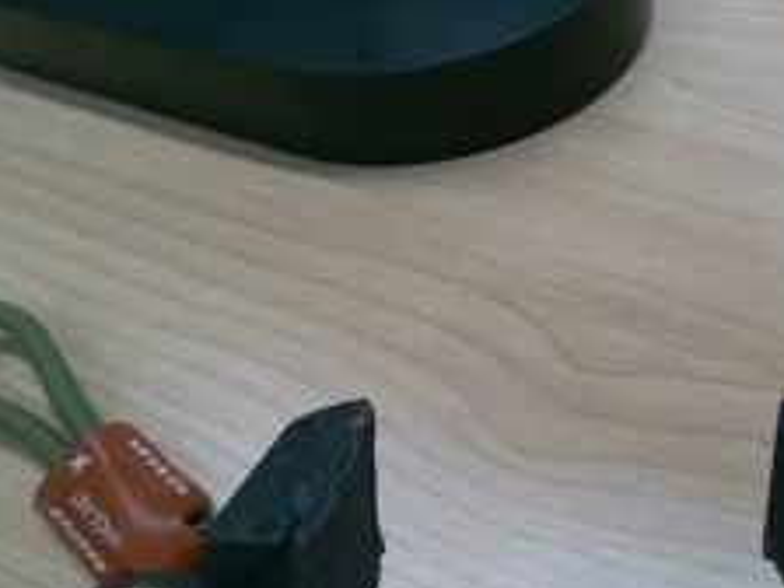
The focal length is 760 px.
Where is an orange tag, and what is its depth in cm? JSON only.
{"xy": [120, 505], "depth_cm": 15.3}
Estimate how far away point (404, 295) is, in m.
0.19
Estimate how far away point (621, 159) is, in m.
0.21
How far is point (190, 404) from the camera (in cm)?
18.1
